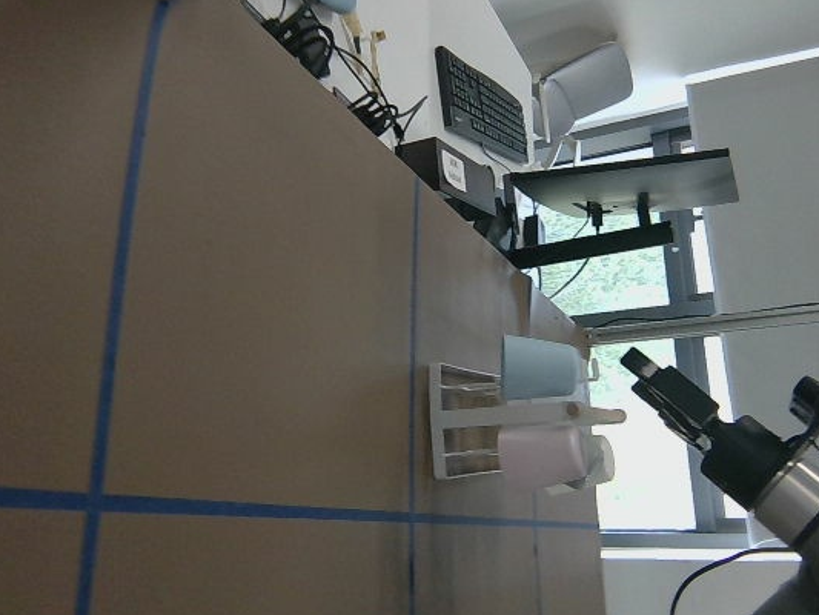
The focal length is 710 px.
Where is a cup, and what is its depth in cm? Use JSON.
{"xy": [541, 368], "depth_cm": 79.6}
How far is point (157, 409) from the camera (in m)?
0.468
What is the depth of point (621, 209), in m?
1.341
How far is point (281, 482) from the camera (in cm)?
57.1
